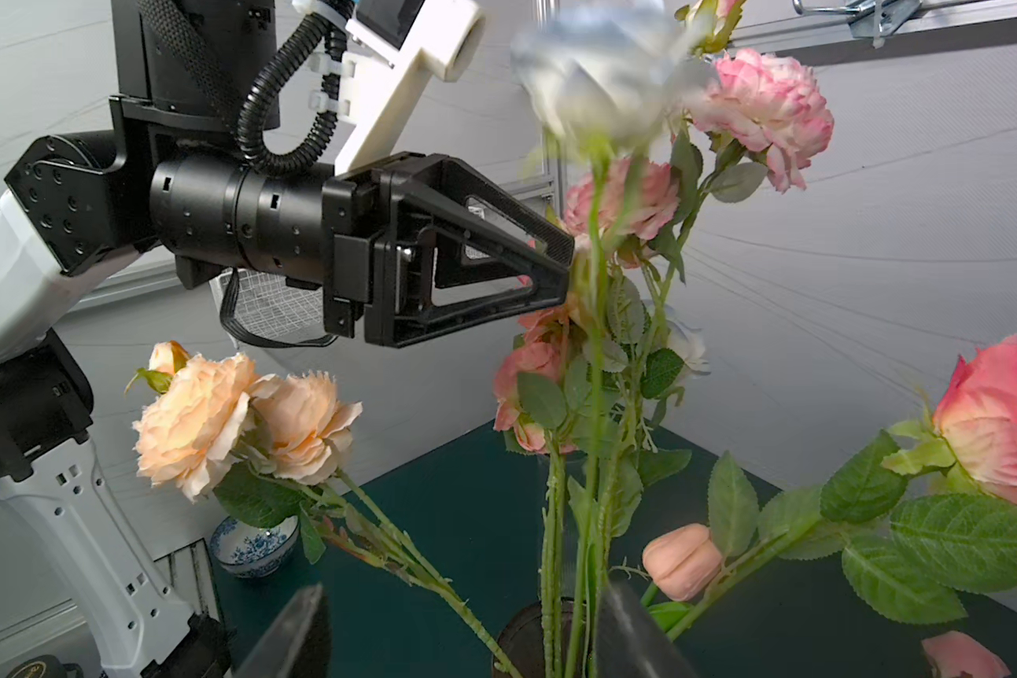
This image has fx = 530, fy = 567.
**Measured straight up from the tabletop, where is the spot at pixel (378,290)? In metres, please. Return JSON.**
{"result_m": 0.464}

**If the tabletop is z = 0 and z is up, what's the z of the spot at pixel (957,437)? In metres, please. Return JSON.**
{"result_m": 0.378}

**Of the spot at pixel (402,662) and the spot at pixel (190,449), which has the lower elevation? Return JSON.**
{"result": "spot at pixel (402,662)"}

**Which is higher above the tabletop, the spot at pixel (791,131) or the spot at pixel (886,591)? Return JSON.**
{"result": "spot at pixel (791,131)"}

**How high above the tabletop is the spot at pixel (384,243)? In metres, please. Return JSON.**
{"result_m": 0.483}

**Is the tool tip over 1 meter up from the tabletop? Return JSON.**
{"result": false}

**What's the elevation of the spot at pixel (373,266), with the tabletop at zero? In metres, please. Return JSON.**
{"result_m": 0.473}

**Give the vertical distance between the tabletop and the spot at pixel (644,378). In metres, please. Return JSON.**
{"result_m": 0.373}

